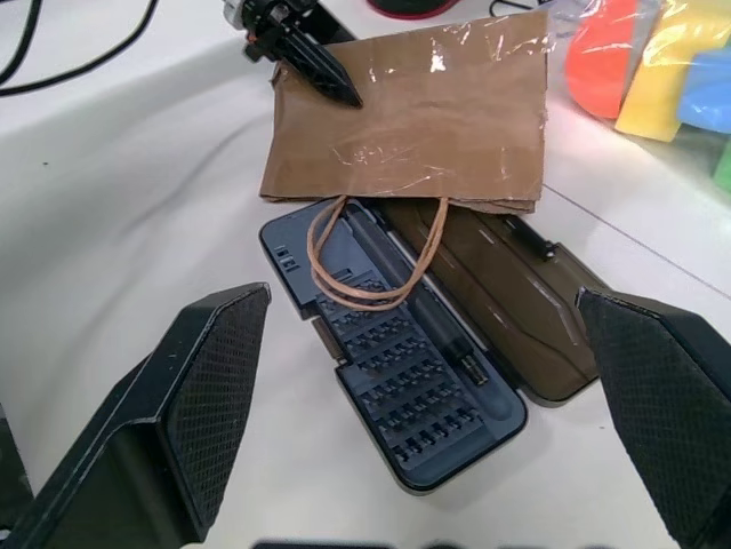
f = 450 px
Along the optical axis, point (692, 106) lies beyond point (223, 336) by 25.4 cm.
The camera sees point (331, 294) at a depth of 28.9 cm.
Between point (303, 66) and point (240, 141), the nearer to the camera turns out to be point (303, 66).
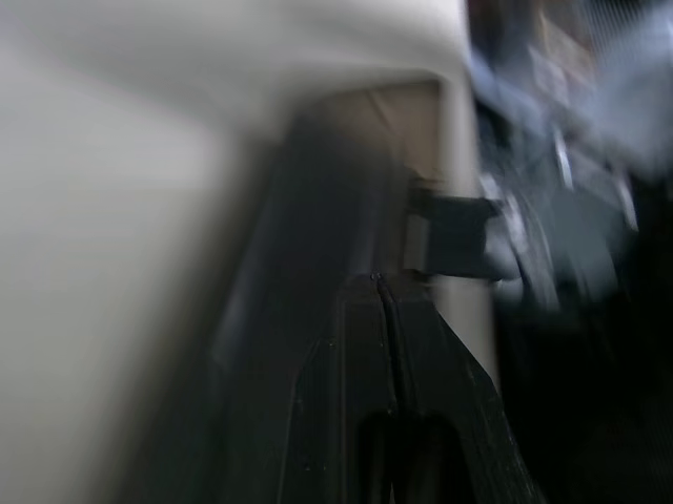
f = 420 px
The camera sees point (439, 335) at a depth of 6.8 cm.
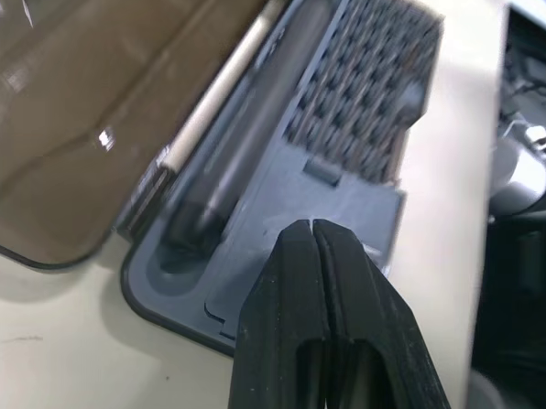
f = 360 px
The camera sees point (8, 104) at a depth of 12.1 cm.
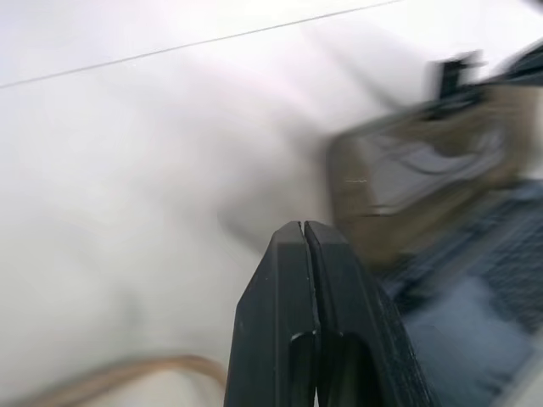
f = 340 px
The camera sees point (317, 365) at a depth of 6.1 cm.
